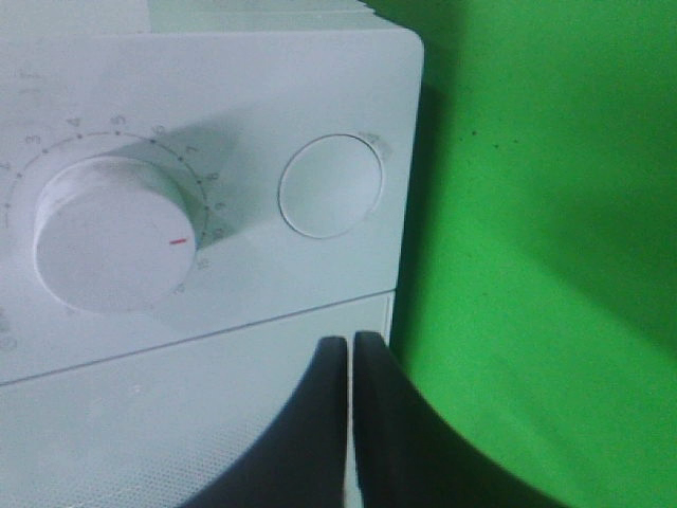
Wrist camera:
Vertically in the image, from the round button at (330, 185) to the green cloth at (534, 333): up or down?
A) up
B) down

B) down

Which way must the green cloth at (534, 333) move to reach the round button, left or right?
A) left
B) right

A) left

Is the round button narrow enough to fit between fingers with a 1.9 cm opening?
A) Yes
B) No

B) No

